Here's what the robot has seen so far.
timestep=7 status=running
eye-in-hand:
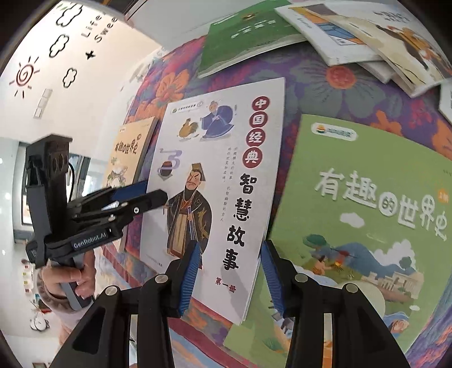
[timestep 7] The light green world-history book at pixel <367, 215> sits 8.7cm from the camera.
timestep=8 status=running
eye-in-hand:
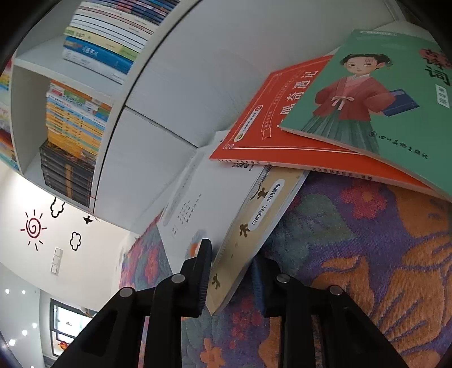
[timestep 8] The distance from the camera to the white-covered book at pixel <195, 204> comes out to 19.9cm.
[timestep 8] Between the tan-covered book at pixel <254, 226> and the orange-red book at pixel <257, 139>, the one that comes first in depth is the tan-covered book.
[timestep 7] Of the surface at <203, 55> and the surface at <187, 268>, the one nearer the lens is the surface at <187, 268>.
